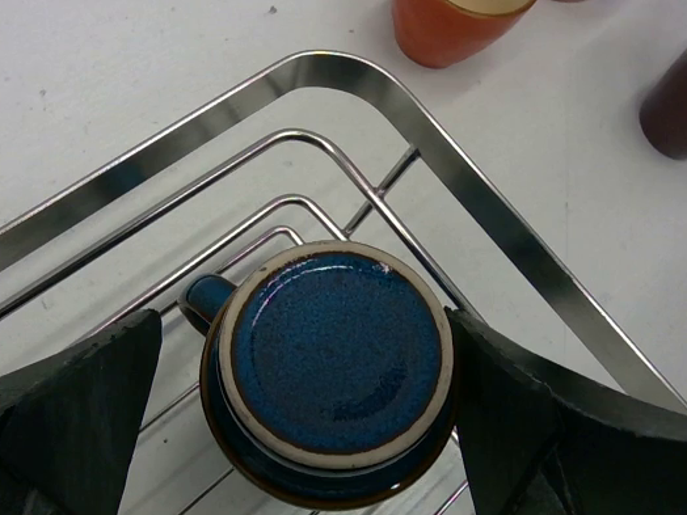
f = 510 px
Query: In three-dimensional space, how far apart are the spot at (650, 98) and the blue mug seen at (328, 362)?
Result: Roughly 26.1 centimetres.
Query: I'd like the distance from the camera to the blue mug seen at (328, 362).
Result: Roughly 10.5 centimetres.
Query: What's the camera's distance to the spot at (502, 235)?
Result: Roughly 12.7 centimetres.
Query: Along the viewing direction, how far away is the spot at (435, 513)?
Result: Roughly 20.4 centimetres.
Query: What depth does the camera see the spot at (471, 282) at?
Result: Roughly 23.5 centimetres.
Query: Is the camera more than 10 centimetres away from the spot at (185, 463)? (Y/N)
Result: Y.
